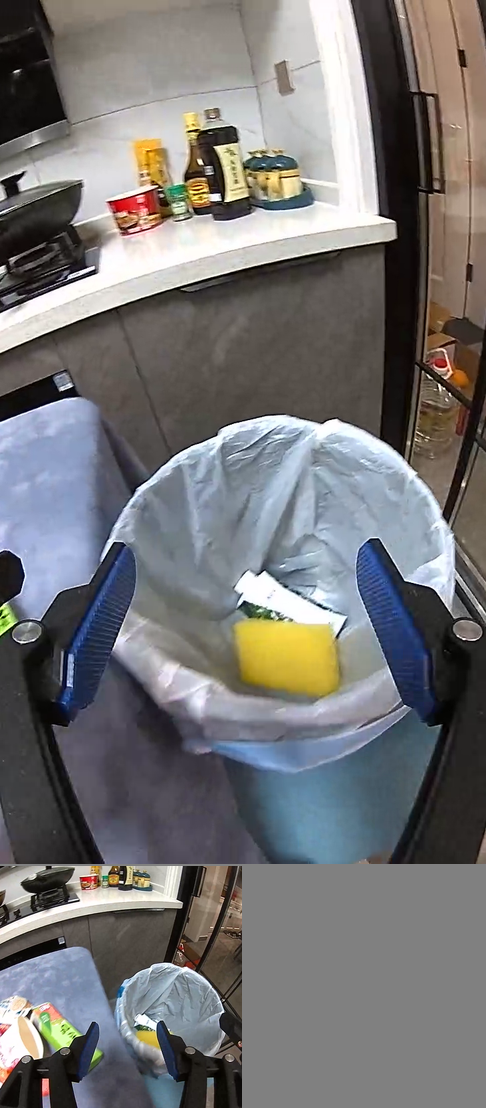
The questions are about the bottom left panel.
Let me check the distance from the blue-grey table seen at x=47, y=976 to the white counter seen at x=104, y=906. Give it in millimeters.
386 mm
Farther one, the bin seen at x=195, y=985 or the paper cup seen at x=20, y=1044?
the bin
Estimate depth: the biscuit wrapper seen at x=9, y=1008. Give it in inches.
8.4 in
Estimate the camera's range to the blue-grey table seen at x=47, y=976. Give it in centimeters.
32.0 cm
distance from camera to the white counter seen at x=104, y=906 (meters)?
0.515 m
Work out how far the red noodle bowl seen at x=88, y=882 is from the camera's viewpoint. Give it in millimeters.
688 mm
